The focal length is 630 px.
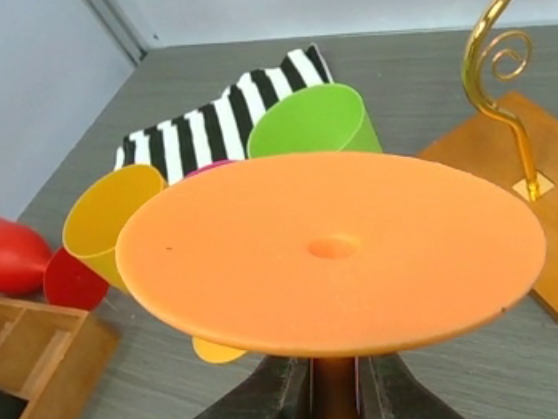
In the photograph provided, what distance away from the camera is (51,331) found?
642 mm

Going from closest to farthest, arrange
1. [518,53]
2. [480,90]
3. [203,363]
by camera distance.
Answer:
[480,90], [203,363], [518,53]

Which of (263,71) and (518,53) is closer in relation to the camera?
(518,53)

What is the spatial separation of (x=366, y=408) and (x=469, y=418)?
13.91 inches

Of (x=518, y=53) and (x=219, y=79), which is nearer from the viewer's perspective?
(x=518, y=53)

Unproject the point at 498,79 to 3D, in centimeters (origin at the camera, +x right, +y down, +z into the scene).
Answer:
(21.7, -12.9, 61.4)

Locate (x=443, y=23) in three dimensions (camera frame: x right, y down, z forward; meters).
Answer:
(0.191, -0.214, 0.727)

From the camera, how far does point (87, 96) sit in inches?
38.38

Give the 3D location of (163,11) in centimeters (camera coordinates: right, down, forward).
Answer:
(-16.2, -28.1, 94.8)

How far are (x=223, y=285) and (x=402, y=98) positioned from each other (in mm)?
589

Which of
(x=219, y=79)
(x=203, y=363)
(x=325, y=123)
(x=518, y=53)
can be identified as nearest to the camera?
(x=325, y=123)

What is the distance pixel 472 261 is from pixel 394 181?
0.033m

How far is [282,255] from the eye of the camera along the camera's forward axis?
11.0 cm

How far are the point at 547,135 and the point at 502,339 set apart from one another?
18.6 centimetres

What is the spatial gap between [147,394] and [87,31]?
61.5 centimetres

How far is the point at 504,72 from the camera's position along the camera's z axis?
0.616m

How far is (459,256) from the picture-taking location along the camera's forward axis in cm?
10.6

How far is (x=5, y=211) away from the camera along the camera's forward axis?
34.84 inches

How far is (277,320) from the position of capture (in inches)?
3.68

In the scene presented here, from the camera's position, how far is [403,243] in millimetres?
112

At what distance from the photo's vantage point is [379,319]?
0.093m

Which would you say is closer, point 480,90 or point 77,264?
point 480,90

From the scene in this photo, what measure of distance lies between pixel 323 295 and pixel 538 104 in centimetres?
53.4
